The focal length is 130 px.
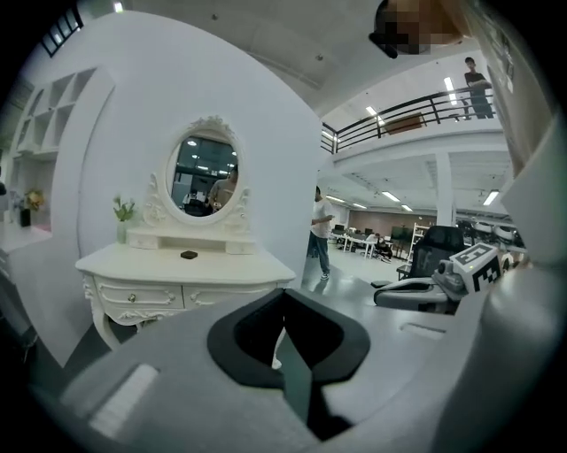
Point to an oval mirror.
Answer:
(205, 172)

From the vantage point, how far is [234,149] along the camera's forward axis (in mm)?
813

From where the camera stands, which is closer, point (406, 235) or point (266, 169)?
point (266, 169)

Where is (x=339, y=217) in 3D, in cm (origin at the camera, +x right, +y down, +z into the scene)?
(207.5, -27.6, 472.4)

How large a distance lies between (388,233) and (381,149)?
4120 millimetres

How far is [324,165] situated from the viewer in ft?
11.16

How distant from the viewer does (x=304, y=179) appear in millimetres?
1130

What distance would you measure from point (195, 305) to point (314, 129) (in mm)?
1591

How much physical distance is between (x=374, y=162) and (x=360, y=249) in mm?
4063

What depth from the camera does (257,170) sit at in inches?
36.08

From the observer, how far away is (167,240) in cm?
62.8

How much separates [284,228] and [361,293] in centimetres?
218.3

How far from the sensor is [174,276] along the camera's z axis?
40.6 cm

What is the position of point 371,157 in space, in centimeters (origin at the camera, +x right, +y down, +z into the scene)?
(194.7, -148.2, 246.8)

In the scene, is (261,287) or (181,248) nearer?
(261,287)

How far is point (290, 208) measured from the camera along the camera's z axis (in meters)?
1.09

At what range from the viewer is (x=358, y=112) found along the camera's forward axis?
3.34 meters

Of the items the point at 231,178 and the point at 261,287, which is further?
the point at 231,178
